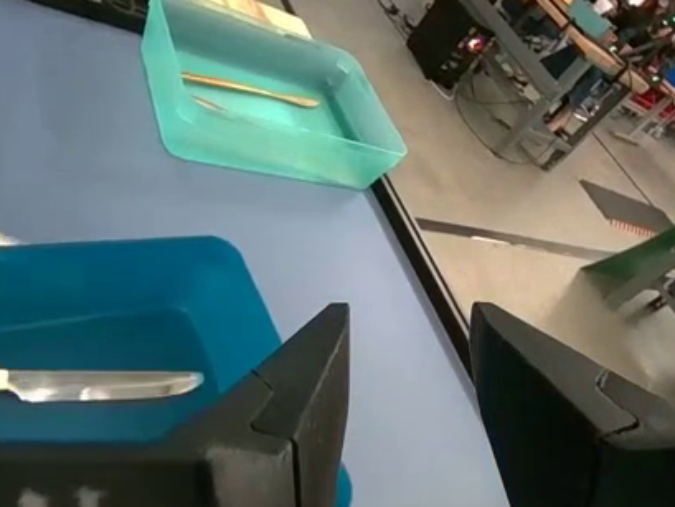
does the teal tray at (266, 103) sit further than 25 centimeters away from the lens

yep

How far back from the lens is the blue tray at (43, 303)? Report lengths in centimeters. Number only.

32.8

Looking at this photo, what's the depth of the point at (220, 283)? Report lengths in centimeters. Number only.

36.6

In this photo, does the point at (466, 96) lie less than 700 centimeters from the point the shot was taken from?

yep

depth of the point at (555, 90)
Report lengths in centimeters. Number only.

319.1

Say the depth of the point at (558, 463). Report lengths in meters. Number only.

0.071

